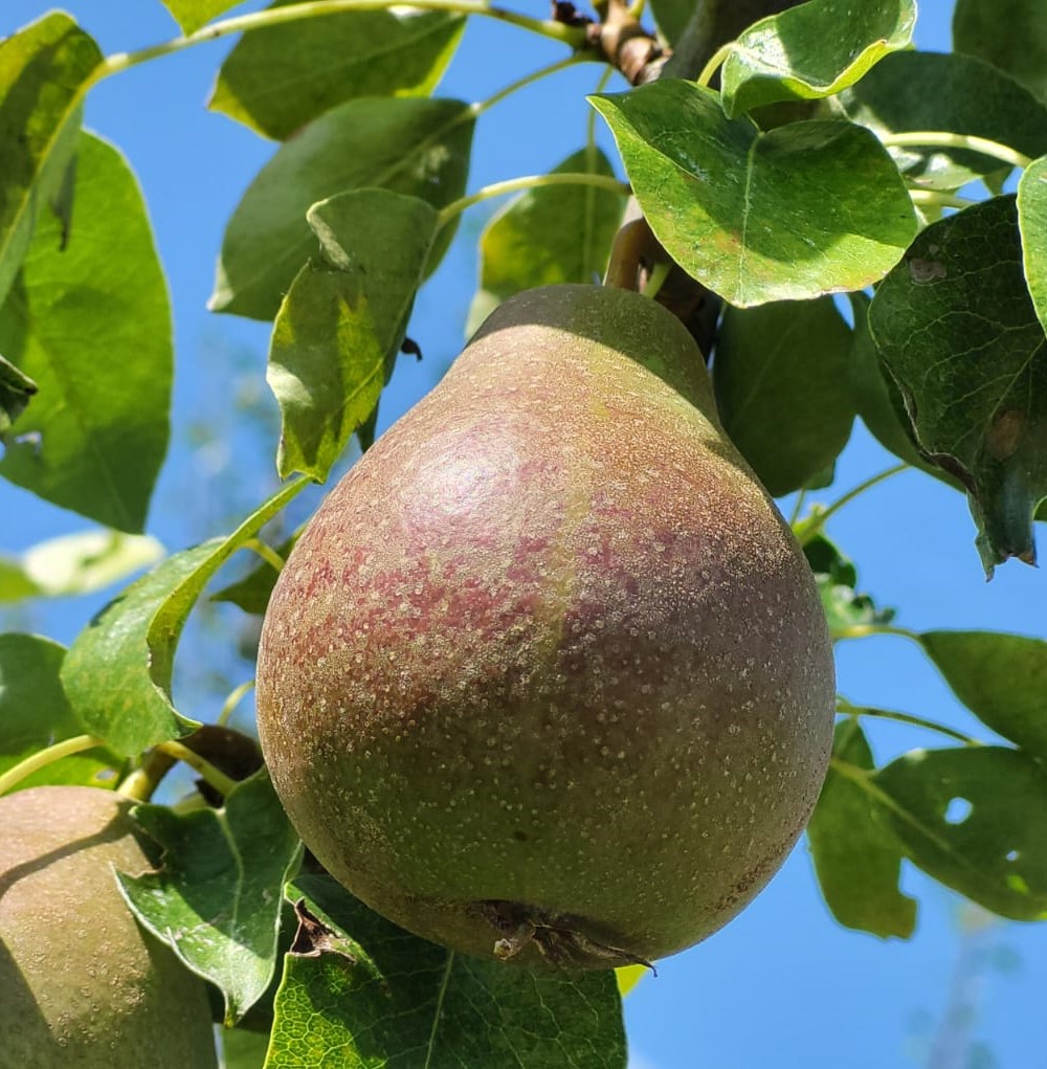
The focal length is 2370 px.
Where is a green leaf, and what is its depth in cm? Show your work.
Pixel: (759, 195)
Edges: (589, 98), (900, 252)
Size in pixels = √((900 − 589)² + (252 − 98)²) = 347 px
True size ≈ 4.4 cm
Distance = focal length × true size ÷ size in pixels = 2370 × 4.4 ÷ 347 = 30.1 cm
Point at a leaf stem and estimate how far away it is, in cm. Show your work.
Pixel: (529, 184)
Edges: (441, 209), (622, 182)
Size in pixels = √((622 − 441)² + (209 − 182)²) = 183 px
True size ≈ 2.9 cm
Distance = focal length × true size ÷ size in pixels = 2370 × 2.9 ÷ 183 = 37.6 cm
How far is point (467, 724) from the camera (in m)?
0.275
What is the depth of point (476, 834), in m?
0.277
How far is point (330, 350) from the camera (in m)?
0.338
